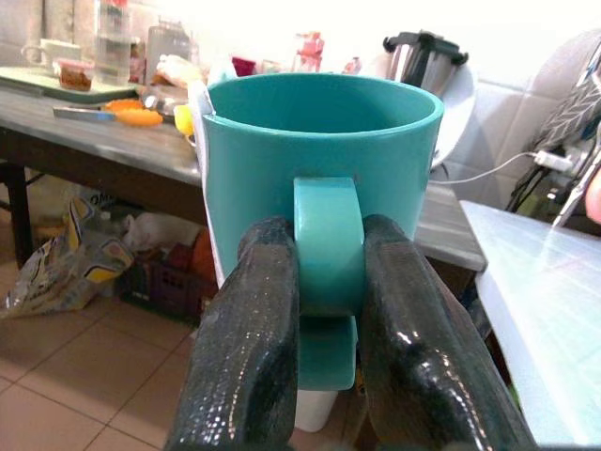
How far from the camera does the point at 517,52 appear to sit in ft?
3.34

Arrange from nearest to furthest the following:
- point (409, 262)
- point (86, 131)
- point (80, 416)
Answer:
point (409, 262) < point (86, 131) < point (80, 416)

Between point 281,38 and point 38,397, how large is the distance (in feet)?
3.84

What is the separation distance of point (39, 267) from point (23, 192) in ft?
0.84

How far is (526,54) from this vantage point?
3.329ft

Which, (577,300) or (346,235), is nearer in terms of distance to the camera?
(346,235)

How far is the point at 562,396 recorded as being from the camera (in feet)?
0.93

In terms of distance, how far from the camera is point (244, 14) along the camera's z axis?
1151 millimetres

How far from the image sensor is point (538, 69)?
102.0 centimetres

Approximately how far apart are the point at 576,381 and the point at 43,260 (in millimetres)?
1362

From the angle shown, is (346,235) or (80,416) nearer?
(346,235)

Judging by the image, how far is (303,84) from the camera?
0.497 ft

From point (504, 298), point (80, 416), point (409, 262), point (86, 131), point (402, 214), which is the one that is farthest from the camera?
point (80, 416)

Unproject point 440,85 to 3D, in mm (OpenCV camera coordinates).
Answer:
(328, -317, 899)

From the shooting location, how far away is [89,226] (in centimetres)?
117.0

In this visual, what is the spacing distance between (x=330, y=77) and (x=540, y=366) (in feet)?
1.02

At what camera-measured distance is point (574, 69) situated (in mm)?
1001

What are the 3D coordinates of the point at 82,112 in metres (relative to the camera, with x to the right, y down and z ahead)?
(-0.419, -0.204, 0.725)

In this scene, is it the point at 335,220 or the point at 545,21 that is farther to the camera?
the point at 545,21

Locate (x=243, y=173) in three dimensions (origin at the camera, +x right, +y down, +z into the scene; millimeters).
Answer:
(-15, -12, 98)

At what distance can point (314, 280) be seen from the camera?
7.6 centimetres

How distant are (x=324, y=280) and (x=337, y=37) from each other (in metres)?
1.17

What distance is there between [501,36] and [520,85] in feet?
0.47
